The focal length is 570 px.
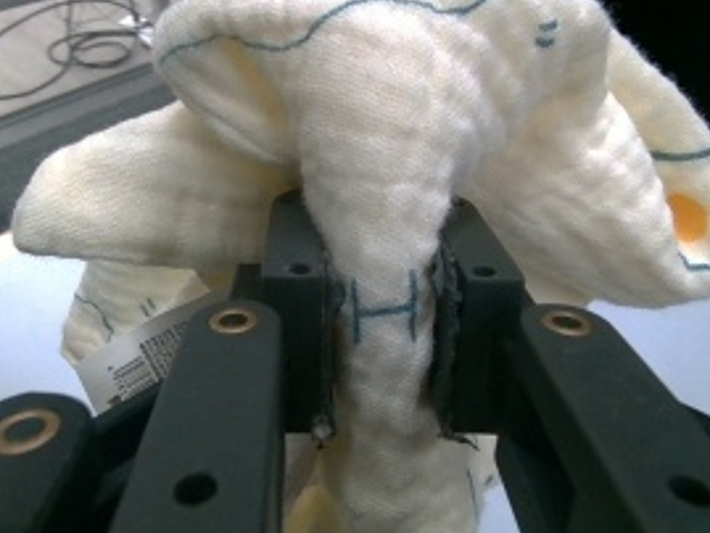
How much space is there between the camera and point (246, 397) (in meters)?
0.06

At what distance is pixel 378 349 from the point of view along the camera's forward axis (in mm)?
87

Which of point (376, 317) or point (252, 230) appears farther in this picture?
point (252, 230)

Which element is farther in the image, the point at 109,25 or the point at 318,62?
the point at 109,25

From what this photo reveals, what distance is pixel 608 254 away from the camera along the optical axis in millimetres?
110

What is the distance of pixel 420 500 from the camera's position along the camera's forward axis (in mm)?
96

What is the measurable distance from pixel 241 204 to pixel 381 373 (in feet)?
0.14

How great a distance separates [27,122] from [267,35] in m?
1.70

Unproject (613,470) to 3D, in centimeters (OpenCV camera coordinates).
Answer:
(2.4, 1.9, 5.5)

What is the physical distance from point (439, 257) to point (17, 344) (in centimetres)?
29.7

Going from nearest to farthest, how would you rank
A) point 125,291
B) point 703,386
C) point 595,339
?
1. point 595,339
2. point 125,291
3. point 703,386

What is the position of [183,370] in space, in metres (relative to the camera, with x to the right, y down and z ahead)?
(-0.020, 0.012, 0.066)

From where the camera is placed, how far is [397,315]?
87mm

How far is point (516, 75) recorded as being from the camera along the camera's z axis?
3.62 inches

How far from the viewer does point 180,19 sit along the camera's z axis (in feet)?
0.30

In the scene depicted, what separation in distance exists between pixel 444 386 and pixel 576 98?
5.5cm

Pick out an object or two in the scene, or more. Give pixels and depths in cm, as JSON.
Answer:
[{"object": "cream cloth", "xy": [405, 133], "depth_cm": 8.4}]

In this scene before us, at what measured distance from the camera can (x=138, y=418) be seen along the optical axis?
0.07 metres
